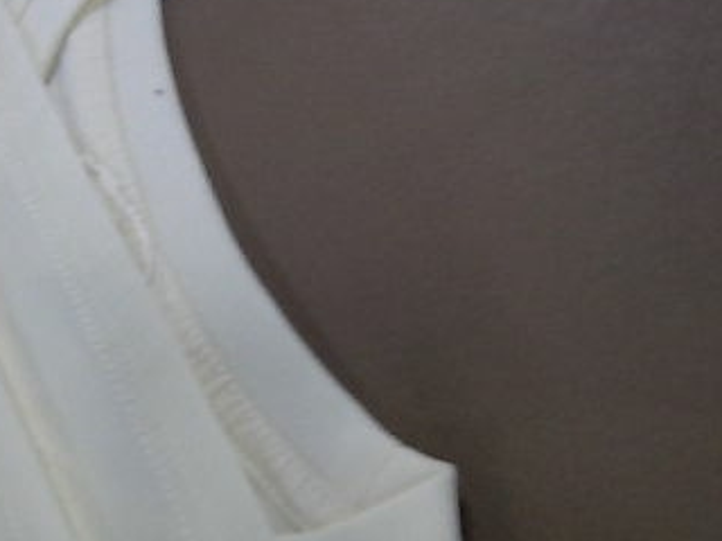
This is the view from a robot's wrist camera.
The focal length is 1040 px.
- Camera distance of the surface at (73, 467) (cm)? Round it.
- roughly 24 centimeters
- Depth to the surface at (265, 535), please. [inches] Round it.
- roughly 9 inches
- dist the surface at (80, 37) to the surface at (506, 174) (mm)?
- roughly 126 millimeters
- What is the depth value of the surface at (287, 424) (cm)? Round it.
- roughly 23 centimeters
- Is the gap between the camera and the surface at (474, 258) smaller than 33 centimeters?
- yes
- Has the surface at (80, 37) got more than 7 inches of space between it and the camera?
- yes
